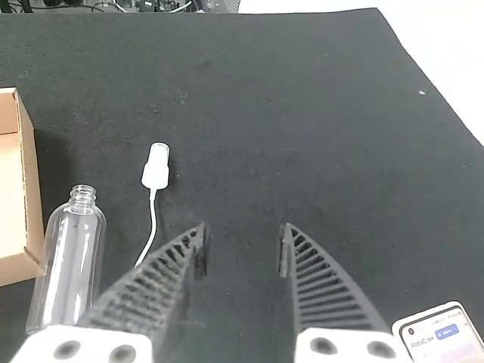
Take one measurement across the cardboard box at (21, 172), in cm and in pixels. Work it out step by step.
Real span ≈ 15.0 cm
Edge pixels: (21, 101), (21, 280)
Span in the image = 280 - 101 = 179 px
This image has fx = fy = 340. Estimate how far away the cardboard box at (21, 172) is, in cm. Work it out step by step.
Depth = focal length · real span / span in the image = 340 · 15.0 / 179 = 28.5 cm
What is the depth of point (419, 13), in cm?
49.6
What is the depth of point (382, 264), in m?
0.302
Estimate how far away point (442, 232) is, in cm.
32.6
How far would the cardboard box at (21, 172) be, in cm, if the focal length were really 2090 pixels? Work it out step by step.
Depth = focal length · real span / span in the image = 2090 · 15.0 / 179 = 175.1 cm
